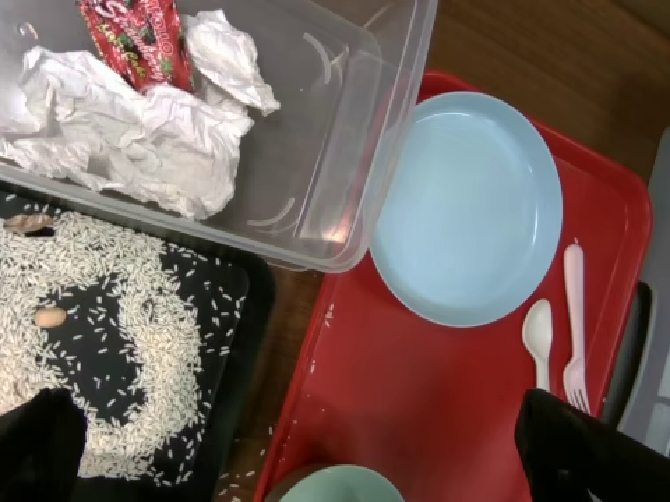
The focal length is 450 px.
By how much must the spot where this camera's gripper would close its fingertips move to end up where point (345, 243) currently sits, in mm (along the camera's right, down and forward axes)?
(13, -38, 153)

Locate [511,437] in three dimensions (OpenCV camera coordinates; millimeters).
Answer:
(157, 167, 416)

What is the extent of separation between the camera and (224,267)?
1.039 feet

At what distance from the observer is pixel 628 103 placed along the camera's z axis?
45.6cm

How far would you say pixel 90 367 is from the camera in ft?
0.94

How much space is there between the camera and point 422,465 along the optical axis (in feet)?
1.26

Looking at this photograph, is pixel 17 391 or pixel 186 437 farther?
pixel 186 437

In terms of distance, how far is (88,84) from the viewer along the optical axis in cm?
25.9

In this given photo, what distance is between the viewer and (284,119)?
32.8 centimetres

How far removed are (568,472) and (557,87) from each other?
42.2 cm

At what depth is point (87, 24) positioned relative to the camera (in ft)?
0.84

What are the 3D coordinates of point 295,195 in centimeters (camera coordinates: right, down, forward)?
(-3.0, -4.0, 33.2)

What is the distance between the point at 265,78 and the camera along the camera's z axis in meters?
0.32

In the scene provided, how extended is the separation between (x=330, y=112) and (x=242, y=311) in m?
0.16

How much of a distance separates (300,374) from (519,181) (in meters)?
0.25

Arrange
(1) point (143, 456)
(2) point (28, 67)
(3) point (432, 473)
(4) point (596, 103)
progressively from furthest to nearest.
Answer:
1. (4) point (596, 103)
2. (3) point (432, 473)
3. (1) point (143, 456)
4. (2) point (28, 67)

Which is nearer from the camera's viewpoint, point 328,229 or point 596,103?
point 328,229

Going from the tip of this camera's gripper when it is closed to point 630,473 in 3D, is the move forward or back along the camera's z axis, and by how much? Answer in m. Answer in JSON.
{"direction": "back", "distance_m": 0.028}

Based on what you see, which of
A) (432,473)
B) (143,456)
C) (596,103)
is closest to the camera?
(143,456)

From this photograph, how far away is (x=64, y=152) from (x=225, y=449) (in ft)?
0.73

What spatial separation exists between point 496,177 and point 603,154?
0.13 metres

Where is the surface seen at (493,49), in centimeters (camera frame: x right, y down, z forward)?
(13.5, -17.3, 39.7)

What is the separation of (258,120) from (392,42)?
0.11 meters

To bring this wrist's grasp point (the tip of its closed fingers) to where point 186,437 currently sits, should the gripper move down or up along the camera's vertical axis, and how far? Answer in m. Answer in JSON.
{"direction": "down", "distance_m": 0.097}

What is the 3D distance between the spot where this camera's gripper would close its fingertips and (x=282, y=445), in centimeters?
26.8

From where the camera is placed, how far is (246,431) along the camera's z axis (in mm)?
327

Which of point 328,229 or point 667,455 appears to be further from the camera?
point 667,455
